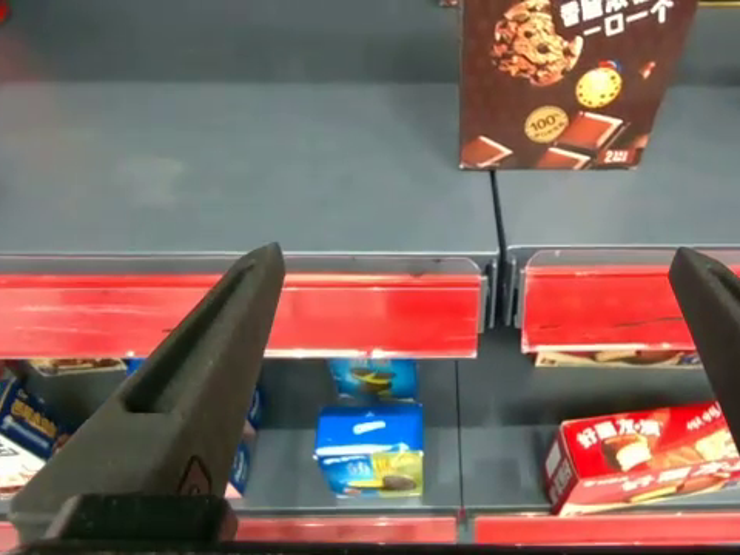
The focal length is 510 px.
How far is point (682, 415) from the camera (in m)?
0.471
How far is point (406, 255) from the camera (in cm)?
21.3
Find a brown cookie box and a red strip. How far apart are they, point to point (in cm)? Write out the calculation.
Brown cookie box: at (571, 79), depth ≈ 20.9 cm
Red strip: at (355, 309), depth ≈ 21.4 cm
Difference across the image ≈ 13.1 cm
Depth difference = 21.4 - 20.9 = 0.5 cm
Straight-line distance = √(difference across the image² + depth difference²) = √(13.1² + 0.5²) = 13.1 cm
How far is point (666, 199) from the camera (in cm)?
23.4
